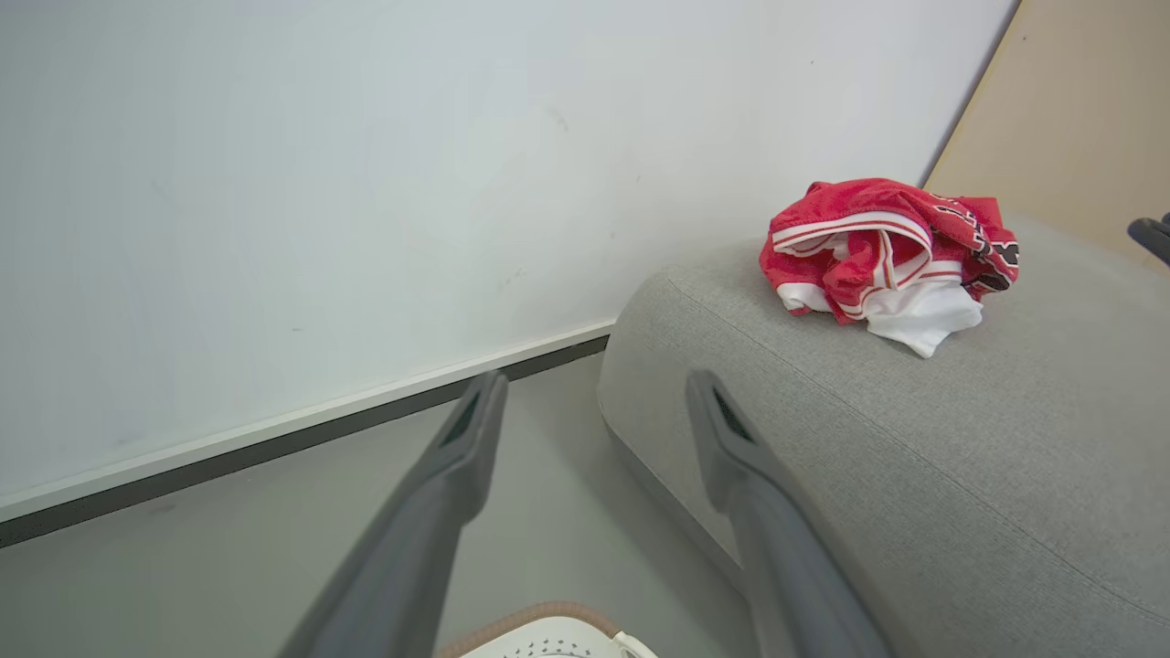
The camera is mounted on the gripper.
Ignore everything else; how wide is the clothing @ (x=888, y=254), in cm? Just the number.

12.5

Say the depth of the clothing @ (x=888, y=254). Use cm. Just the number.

37.4

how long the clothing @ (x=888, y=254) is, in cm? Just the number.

22.7

